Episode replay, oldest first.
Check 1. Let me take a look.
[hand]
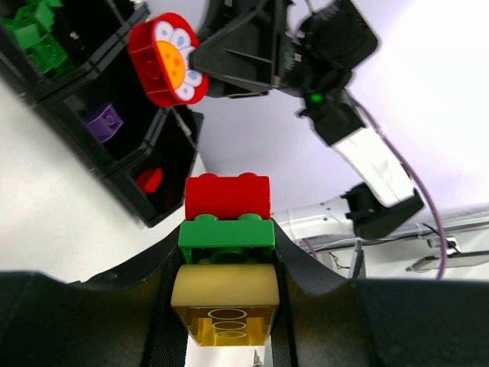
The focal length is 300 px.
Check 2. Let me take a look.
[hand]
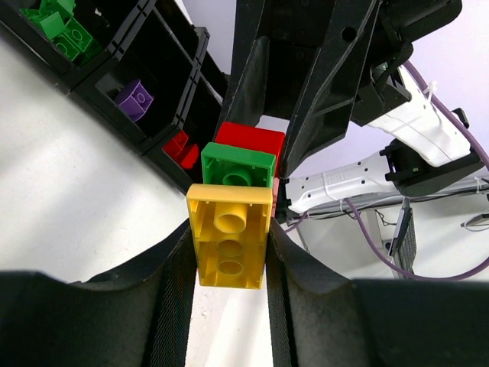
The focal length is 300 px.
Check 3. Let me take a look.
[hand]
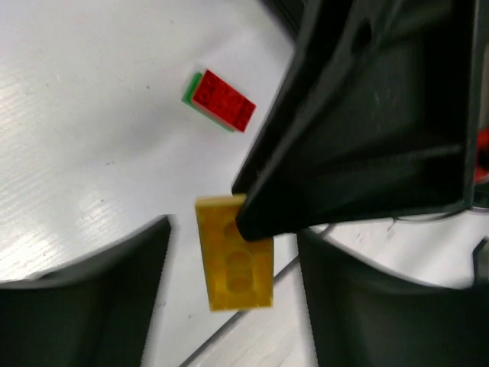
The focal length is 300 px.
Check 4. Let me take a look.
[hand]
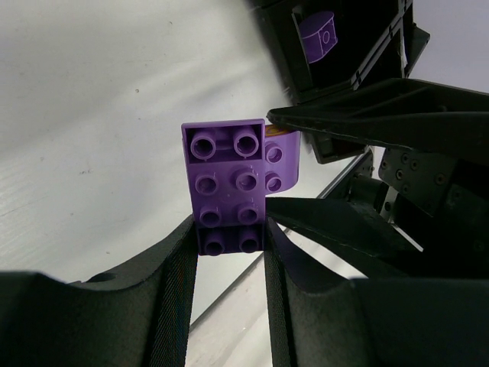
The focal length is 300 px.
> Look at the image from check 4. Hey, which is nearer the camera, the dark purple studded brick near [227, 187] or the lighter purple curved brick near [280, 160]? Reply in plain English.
Going with the dark purple studded brick.
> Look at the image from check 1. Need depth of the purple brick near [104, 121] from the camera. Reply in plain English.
Somewhere near 407 millimeters.
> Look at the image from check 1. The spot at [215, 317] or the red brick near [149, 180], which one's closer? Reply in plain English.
It looks like the spot at [215, 317] is nearer.
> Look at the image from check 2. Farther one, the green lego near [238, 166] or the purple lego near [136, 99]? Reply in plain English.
The purple lego is further away.
